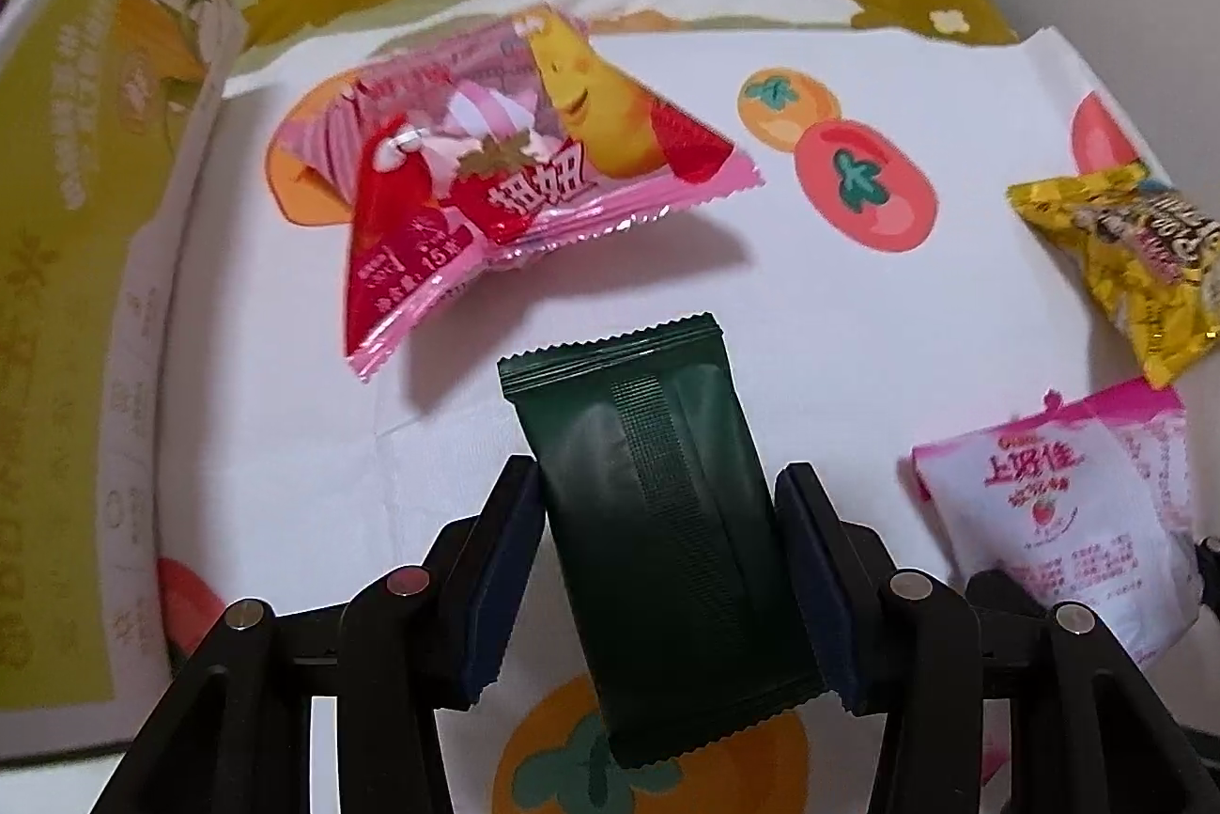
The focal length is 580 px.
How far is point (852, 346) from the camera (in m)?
0.173
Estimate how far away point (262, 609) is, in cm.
6.2
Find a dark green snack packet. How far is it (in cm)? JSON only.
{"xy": [654, 489], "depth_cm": 10.7}
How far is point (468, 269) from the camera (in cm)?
14.0
